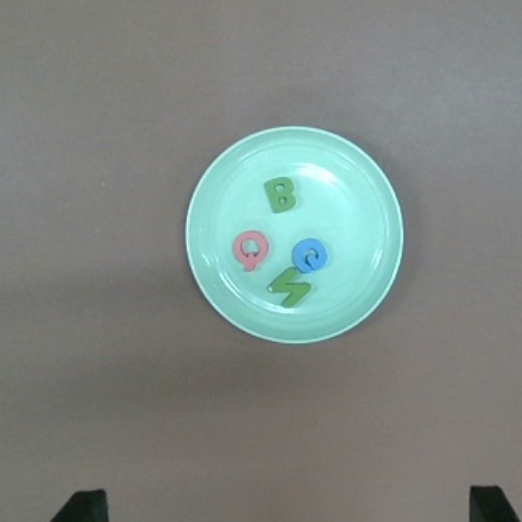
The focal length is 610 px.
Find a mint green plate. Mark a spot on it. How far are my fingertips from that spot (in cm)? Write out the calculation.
Where the fingertips would meet: at (289, 499), depth ≈ 16.4 cm
Mint green plate: at (296, 222), depth ≈ 57.8 cm
Forward = object depth − fingertip depth = 57.8 − 16.4 = 41.4 cm
Right of the fingertips ≈ -2.0 cm
Down from the fingertips ≈ -11.1 cm
Straight-line distance = √(forward² + right² + down²) = √(41.4² + (-2.0)² + (-11.1)²) = 42.9 cm
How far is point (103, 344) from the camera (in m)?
0.604
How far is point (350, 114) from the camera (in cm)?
56.5
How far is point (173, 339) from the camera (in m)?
0.602
